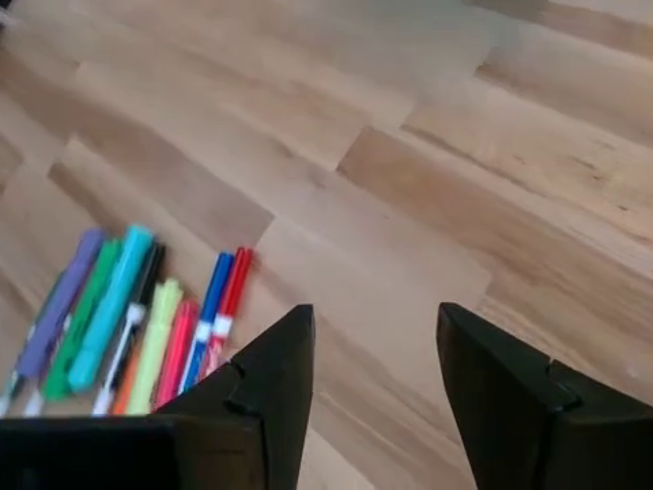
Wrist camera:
Q1. gripper pushed 29 cm where it points... still short of the red marker at (223, 321)?
A1. No.

Q2. How far must the jaws travel forward to reach the level of the pale purple marker at (38, 349)? Give it in centimetres. Number only.
A2. 18.9

Q3. What's the straight-line gap from fingertip to the blue marker at (226, 259)? Give it in centimetres. Number only.
A3. 20.2

Q4. I'd like to know the vertical offset, gripper frame, from my fingers' line to the pale purple marker at (38, 349). Give it in centimetres. Number only. Use signs: + is up.
A4. -13.6

Q5. How far sideways must you move the gripper to be aligned with the pale purple marker at (38, 349)? Give it in centimetres. Number only. Count right as positive.
A5. -23.8

Q6. From the end effector's own viewpoint, up or down to point at the red marker at (223, 321)?
A6. down

